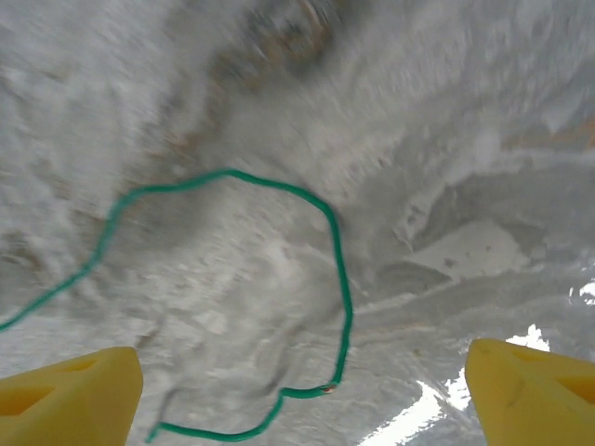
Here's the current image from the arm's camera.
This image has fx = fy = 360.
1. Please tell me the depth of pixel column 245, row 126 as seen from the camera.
Approximately 141 mm
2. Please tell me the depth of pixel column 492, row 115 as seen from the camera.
Approximately 113 mm
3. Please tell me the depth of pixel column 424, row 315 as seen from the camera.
Approximately 131 mm
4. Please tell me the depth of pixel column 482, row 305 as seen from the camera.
Approximately 124 mm
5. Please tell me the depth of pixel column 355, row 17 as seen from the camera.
Approximately 121 mm
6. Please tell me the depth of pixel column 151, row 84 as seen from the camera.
Approximately 152 mm
